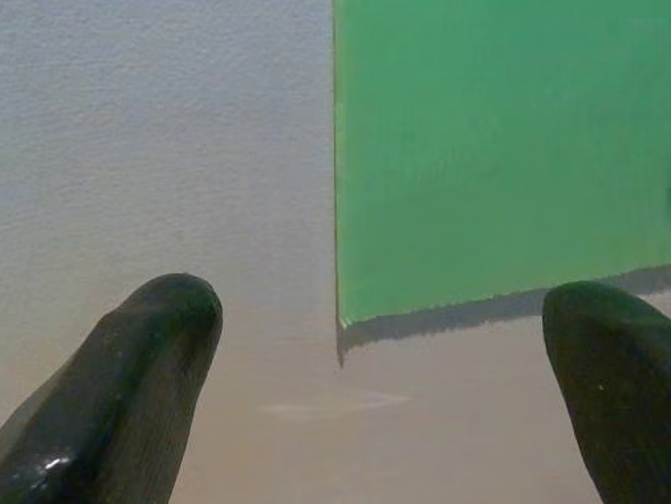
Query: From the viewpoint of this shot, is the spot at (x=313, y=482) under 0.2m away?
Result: no
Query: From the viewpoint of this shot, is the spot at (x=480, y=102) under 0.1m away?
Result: no
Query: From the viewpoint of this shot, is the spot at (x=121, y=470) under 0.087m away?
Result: yes
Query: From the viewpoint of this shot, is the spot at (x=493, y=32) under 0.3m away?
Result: yes
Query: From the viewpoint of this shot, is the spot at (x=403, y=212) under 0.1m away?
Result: no
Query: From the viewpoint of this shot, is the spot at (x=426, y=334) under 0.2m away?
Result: no
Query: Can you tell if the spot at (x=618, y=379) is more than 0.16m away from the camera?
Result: no
